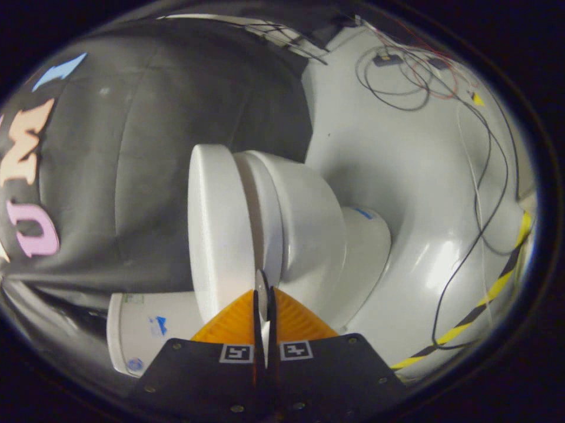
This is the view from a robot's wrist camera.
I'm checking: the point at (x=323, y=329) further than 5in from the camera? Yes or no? No
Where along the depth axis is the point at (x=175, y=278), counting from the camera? It's 27.9in away.
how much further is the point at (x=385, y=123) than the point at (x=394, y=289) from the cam Just about 2.4in.
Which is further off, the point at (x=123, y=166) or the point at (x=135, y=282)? I think the point at (x=135, y=282).
